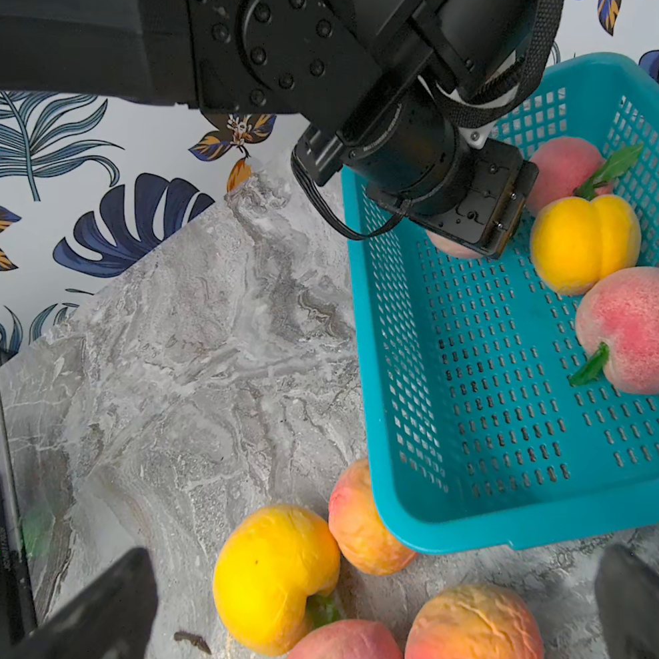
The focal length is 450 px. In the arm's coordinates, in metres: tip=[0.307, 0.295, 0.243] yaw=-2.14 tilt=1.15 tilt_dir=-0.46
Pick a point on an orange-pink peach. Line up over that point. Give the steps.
Orange-pink peach: at (474, 653)
Spot straight below the gripper: (462, 646)
Offset right in the picture ≈ 0.006 m
Offset up in the picture ≈ -0.003 m
Picture right, in the arm's axes = (cos(yaw), sin(yaw)) = (cos(-2.14), sin(-2.14)) = (-0.539, -0.842)
Picture up, in the arm's axes = (-sin(yaw), cos(yaw)) = (0.842, -0.539)
Move = offset right * picture right + offset up * picture up = 0.006 * (-0.539, -0.842) + (-0.003) * (0.842, -0.539) = (-0.006, -0.003) m
Target = tip + move = (0.307, 0.295) + (-0.006, -0.003) = (0.301, 0.292) m
Length of the move = sqrt((-0.006)^2 + (-0.003)^2) = 0.007 m
Lined up to begin with (within 0.02 m)? 0.007 < 0.02, so yes
